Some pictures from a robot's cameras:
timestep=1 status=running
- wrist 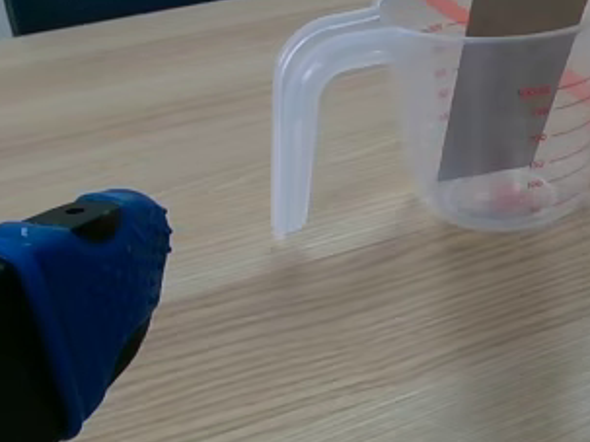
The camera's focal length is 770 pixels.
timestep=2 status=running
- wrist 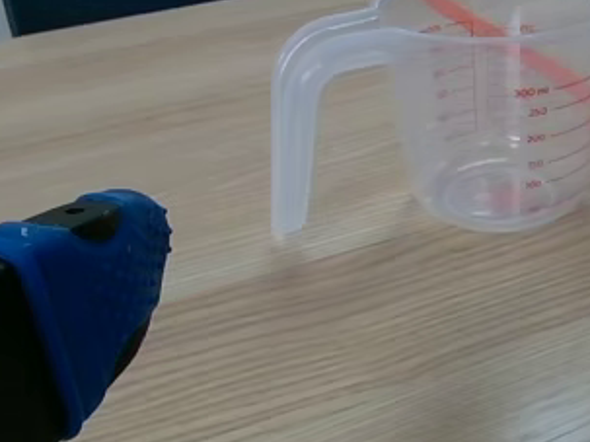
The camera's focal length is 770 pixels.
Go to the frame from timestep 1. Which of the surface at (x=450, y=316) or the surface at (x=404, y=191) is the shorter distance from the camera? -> The surface at (x=450, y=316).
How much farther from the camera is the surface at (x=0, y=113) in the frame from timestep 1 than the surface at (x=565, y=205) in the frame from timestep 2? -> 18.0 cm.
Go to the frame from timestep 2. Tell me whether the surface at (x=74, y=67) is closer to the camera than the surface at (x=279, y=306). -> No.
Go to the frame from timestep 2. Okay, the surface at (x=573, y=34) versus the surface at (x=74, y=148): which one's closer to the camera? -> The surface at (x=573, y=34).
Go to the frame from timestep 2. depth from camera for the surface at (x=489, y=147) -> 27.8 cm.
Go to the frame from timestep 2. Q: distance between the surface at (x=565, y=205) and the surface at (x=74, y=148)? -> 26.1 cm.
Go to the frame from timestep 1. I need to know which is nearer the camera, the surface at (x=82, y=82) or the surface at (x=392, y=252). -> The surface at (x=392, y=252).
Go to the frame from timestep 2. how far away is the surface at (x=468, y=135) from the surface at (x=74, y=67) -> 34.7 cm.
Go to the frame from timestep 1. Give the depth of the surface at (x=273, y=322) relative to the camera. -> 27.7 cm.
